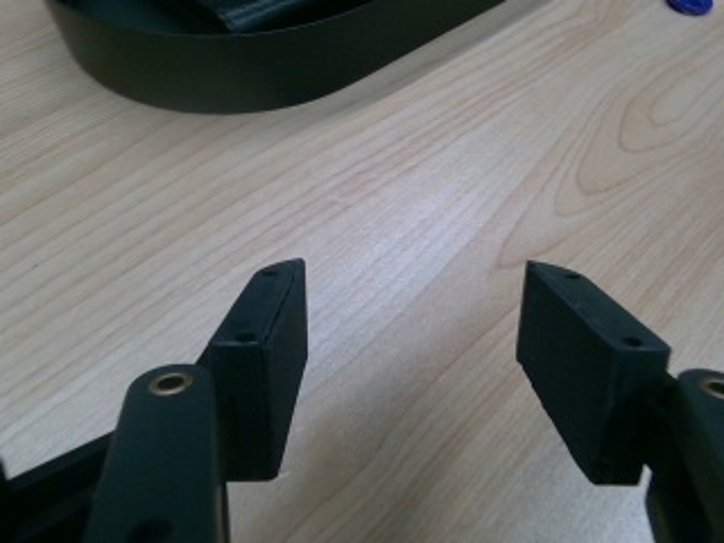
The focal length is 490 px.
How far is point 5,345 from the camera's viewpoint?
0.130 meters

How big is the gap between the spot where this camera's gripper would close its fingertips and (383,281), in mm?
31

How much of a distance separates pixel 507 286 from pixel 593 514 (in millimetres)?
62

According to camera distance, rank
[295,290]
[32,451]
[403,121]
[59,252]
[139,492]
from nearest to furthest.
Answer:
[139,492] → [295,290] → [32,451] → [59,252] → [403,121]

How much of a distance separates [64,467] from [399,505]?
0.073 metres

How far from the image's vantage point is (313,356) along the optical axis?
5.14 inches

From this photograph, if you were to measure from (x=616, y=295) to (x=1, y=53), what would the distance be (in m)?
0.247

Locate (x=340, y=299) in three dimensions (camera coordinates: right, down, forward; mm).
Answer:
(-6, 8, 140)

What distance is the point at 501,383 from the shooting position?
0.420 feet

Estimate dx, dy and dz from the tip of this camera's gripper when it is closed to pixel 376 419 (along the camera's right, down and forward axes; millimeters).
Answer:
(-7, 29, 8)

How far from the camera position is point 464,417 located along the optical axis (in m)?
0.123

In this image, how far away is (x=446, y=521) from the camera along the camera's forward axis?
109 millimetres

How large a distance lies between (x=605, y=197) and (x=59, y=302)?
0.566 feet

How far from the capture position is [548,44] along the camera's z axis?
0.707 ft

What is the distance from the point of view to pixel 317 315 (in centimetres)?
13.7

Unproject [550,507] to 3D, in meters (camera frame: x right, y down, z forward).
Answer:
(0.043, 0.054, 0.112)

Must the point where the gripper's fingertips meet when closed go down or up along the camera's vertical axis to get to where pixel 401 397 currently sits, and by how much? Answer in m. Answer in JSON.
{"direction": "down", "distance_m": 0.024}

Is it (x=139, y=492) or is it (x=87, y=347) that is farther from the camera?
(x=87, y=347)

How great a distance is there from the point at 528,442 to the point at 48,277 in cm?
13.9

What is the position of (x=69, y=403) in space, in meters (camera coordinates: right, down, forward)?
(-0.072, 0.033, 0.121)

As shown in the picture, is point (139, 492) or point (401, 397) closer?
point (139, 492)

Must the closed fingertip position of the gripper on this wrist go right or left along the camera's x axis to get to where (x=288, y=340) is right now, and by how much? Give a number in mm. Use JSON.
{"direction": "left", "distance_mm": 24}

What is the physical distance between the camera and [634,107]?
0.632 feet

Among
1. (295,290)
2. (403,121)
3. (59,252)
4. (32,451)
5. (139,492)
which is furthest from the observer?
(403,121)

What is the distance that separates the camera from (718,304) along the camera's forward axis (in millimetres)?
143
